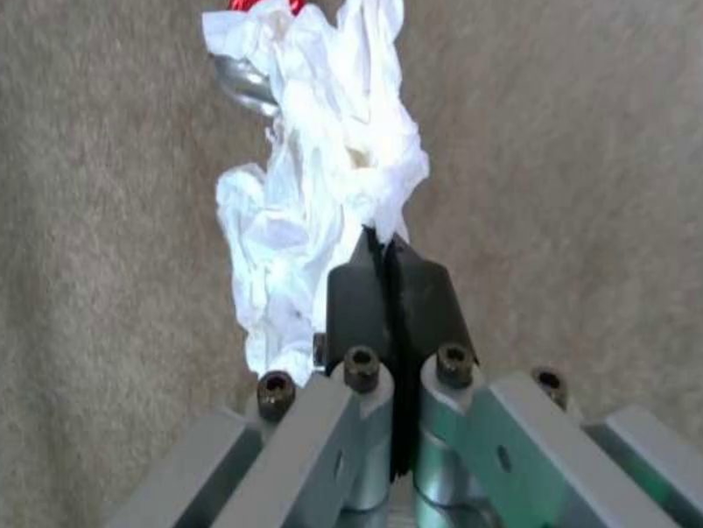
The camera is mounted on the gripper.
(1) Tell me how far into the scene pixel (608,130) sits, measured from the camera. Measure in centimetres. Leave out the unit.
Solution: 21.0
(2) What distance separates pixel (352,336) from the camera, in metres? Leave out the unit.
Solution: 0.104
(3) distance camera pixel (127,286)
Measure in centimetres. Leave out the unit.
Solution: 31.0
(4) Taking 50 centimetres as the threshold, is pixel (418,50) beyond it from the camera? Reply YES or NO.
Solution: NO
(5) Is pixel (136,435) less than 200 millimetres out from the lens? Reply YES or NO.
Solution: NO
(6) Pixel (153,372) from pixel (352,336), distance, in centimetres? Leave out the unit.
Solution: 27.5
